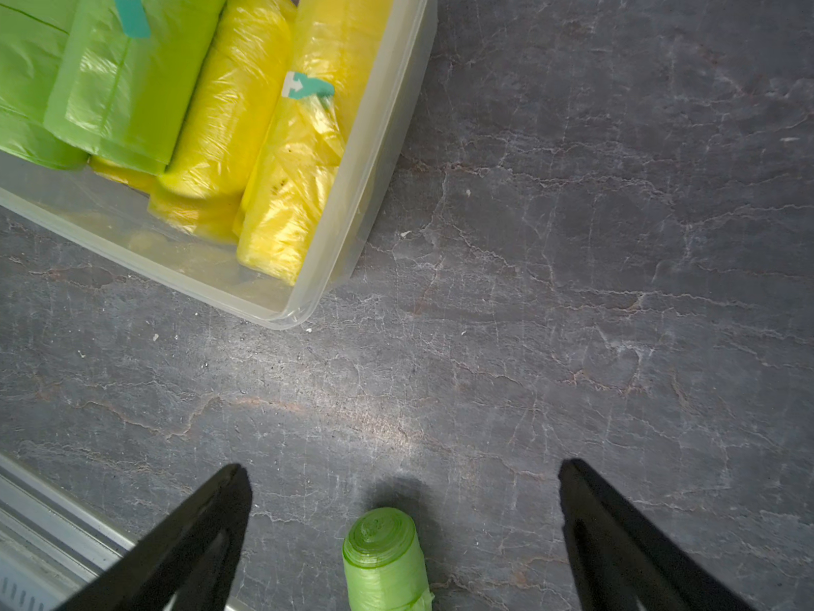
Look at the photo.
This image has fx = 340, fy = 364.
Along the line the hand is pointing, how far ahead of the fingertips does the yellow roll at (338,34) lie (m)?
approx. 0.107 metres
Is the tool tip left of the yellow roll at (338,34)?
no
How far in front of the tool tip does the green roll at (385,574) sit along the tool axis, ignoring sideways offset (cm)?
approx. 5.0 centimetres
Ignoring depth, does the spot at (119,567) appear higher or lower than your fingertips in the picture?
lower
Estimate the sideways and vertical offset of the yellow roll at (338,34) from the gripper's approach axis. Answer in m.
0.027 metres to the left; 0.114 metres up
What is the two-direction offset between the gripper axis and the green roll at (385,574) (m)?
0.010 metres to the left; 0.140 metres down
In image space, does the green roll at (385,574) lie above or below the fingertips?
below
